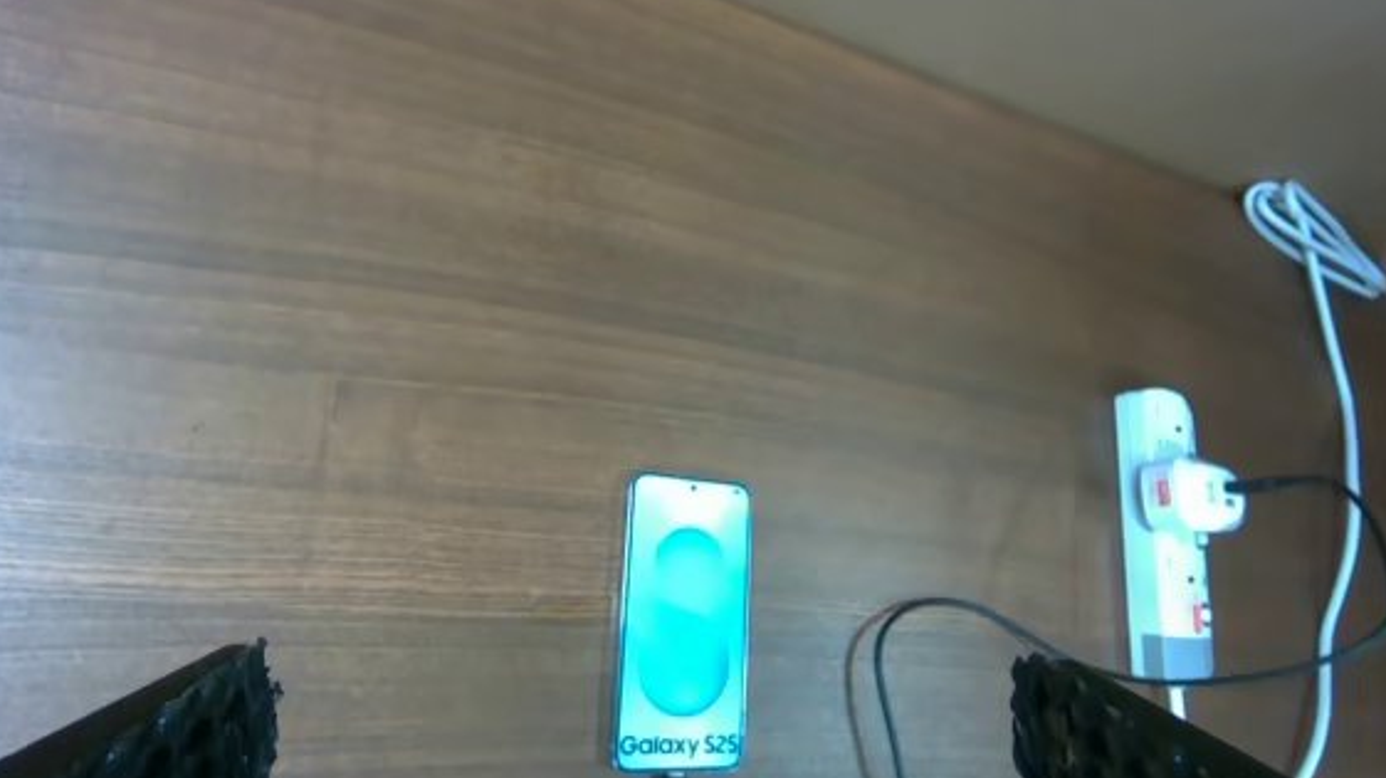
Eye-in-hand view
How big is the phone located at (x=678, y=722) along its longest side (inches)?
I'd guess 5.7 inches.
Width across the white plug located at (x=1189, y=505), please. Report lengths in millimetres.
65 millimetres
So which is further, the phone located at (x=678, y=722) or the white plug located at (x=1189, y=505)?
The white plug lies farther out.
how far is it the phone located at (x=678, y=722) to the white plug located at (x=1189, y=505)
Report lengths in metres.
I get 0.374 metres.
